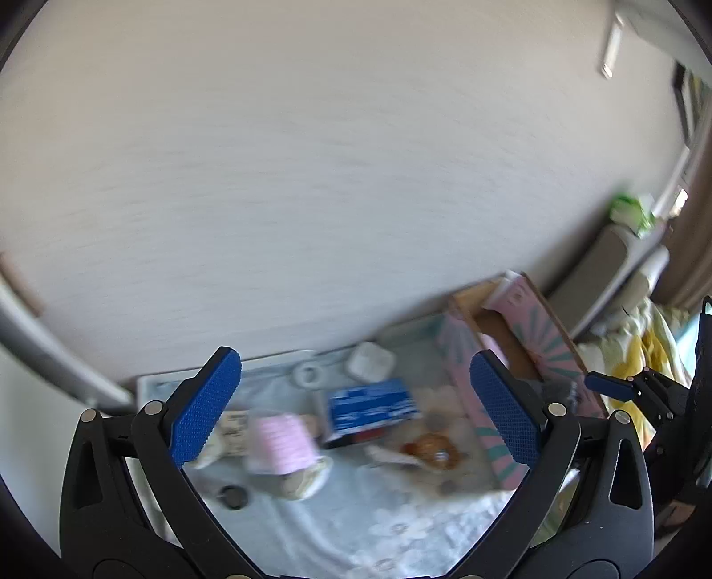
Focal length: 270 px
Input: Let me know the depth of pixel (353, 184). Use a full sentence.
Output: The distance between the camera and pixel (353, 184) comes out to 7.3 inches.
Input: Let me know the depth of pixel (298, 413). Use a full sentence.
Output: The distance between the camera and pixel (298, 413) comes out to 12.7 inches.
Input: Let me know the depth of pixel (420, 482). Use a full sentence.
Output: The distance between the camera and pixel (420, 482) comes out to 10.8 inches.
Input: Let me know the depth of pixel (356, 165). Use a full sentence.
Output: The distance between the camera and pixel (356, 165) comes out to 6.9 inches.
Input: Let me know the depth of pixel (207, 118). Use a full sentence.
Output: The distance between the camera and pixel (207, 118) comes out to 4.7 inches.
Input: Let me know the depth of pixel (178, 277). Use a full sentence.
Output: The distance between the camera and pixel (178, 277) comes out to 8.0 inches.
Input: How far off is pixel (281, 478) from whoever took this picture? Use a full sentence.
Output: From the viewpoint of this photo, pixel (281, 478) is 10.3 inches away.
